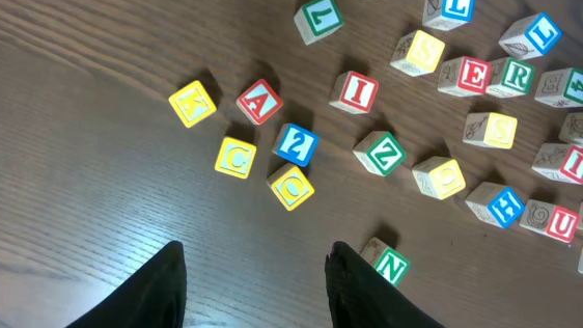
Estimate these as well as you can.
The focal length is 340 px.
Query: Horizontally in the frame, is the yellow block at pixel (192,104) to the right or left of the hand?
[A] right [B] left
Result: [B]
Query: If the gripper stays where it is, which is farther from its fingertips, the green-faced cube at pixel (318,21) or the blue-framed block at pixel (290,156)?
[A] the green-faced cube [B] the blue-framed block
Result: [A]
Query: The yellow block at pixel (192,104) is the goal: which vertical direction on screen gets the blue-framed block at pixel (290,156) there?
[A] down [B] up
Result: [B]
